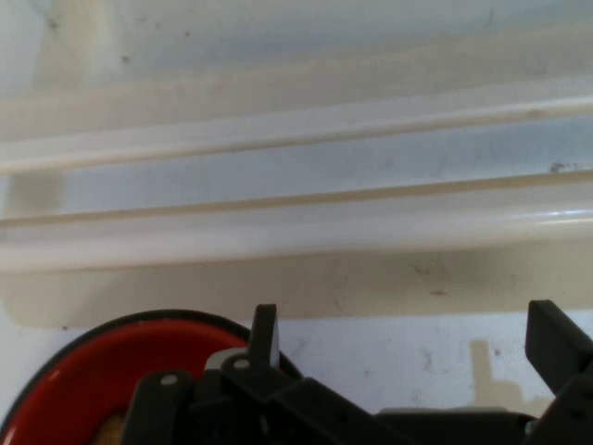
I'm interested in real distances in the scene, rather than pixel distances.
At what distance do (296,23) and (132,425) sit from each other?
10.41 inches

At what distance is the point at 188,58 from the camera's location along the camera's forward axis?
0.330 metres

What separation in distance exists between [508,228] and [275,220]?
0.072m

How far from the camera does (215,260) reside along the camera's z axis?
0.634ft

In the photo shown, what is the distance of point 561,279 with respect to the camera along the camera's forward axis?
0.832 ft

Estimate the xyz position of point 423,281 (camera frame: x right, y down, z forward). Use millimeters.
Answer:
(60, 28, 268)

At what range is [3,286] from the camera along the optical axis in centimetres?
32.4

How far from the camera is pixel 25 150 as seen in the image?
16.8 centimetres

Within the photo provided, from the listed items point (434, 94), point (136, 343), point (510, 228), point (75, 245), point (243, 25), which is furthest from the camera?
point (243, 25)

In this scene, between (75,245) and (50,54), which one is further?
(50,54)

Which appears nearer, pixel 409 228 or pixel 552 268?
pixel 409 228

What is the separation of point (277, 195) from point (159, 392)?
0.617 feet

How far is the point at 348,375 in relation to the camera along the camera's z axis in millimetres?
265

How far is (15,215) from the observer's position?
334mm

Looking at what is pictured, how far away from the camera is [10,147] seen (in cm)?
17.0

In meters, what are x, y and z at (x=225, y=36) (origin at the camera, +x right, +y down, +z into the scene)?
(-0.042, -0.108, 0.329)

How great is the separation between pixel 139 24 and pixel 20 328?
0.192 metres

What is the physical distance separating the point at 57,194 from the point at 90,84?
0.070m

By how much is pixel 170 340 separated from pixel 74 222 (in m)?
0.066

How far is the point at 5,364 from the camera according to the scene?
1.018 feet

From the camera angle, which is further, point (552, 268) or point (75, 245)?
point (552, 268)

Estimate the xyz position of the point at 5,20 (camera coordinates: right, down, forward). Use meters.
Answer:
(-0.192, -0.132, 0.372)

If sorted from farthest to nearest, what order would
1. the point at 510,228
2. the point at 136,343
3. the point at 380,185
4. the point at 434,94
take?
the point at 380,185 → the point at 136,343 → the point at 510,228 → the point at 434,94
